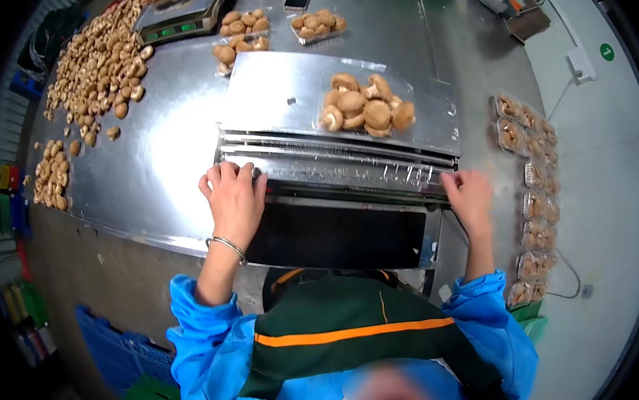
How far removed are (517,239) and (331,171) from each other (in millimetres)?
872

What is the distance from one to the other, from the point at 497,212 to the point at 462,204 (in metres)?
0.557

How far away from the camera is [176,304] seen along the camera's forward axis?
234mm

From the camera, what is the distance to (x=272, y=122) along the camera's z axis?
0.380 m

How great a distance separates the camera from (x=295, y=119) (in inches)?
15.07

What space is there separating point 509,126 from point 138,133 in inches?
50.00

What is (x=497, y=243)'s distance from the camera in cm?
65.5

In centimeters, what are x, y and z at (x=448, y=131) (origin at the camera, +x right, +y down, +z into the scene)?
(74.5, -39.2, 109.9)

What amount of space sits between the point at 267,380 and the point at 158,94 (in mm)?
787

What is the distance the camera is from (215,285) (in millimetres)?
258

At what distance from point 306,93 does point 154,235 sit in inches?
21.58

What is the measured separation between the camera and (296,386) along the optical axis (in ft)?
0.479

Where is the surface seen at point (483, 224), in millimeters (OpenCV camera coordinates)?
(267, 43, 294)

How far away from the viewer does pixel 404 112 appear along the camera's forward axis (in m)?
0.325

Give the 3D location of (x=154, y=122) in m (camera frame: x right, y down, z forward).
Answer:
(-0.518, -0.234, 0.527)

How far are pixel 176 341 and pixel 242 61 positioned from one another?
50.6cm

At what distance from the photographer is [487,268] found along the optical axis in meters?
0.293

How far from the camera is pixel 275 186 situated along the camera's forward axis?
0.410m
